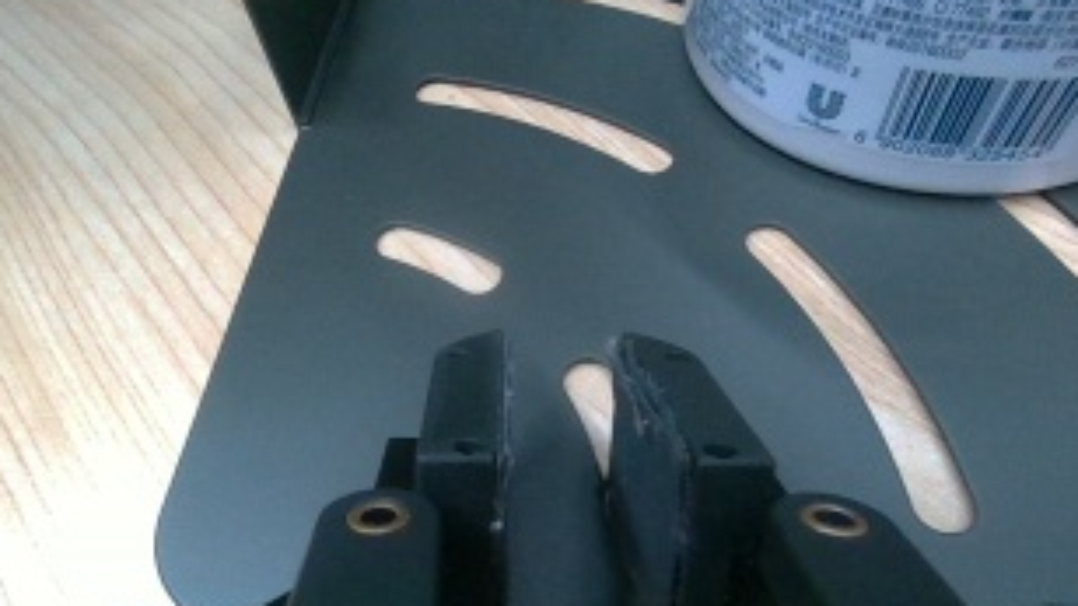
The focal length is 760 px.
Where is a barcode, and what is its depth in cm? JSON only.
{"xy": [953, 113], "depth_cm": 11.1}
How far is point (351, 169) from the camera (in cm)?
14.9
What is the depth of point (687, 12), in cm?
14.8
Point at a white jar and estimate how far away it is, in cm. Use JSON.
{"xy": [974, 71], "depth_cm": 10.5}
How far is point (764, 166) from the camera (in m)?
0.136
